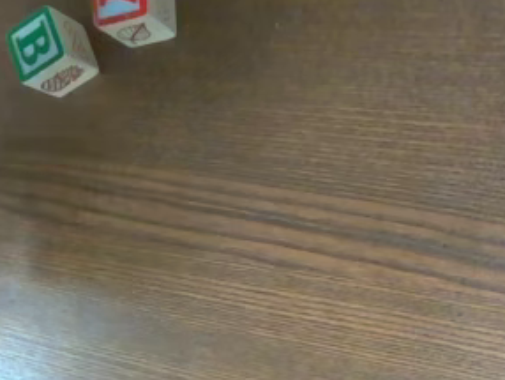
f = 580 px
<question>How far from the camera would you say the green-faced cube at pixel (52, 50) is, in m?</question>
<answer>About 0.289m</answer>
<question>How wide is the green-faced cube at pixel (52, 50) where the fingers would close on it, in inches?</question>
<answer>About 1.7in</answer>
